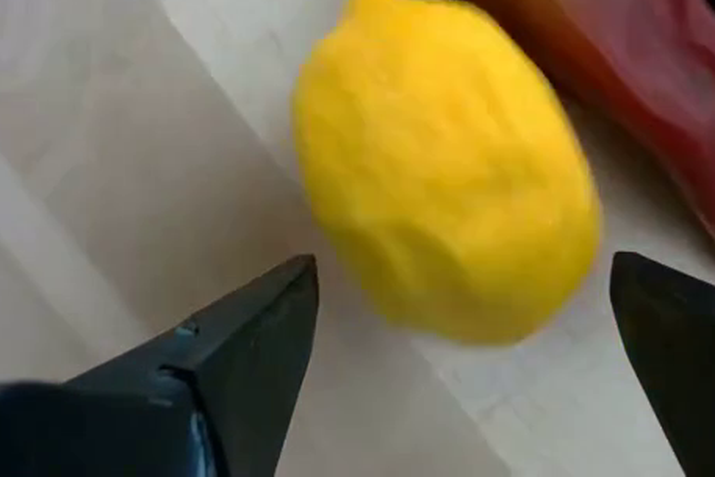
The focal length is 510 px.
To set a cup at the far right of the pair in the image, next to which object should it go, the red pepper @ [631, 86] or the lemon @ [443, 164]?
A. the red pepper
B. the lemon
A
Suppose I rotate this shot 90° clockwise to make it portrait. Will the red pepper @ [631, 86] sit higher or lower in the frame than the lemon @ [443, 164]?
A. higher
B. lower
B
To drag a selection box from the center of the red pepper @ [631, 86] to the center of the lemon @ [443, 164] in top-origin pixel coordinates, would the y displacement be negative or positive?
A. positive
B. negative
A
